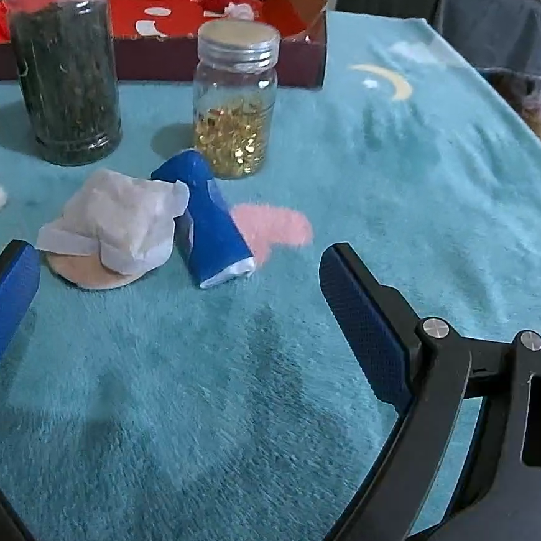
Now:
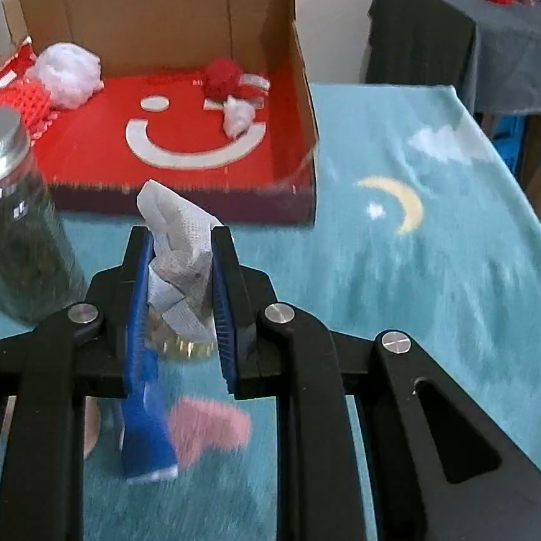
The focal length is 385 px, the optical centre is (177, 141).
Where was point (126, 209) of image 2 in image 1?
[149, 74]
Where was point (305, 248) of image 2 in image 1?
[317, 101]
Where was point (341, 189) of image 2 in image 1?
[337, 70]
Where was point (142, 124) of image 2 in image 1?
[149, 22]
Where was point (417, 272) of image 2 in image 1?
[417, 124]
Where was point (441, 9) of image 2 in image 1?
out of view
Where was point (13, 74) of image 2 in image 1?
out of view
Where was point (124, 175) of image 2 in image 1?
hidden
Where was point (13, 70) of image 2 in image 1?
out of view
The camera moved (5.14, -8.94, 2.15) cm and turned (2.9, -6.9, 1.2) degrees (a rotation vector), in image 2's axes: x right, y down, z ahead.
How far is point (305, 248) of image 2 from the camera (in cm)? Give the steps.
Match in image 1: (317, 101)
Lens distortion: too large to triangulate
Estimated depth ≈ 23.8 cm
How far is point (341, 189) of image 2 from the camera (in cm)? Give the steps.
Match in image 1: (337, 70)
Lens distortion: too large to triangulate
Estimated depth ≈ 28.0 cm
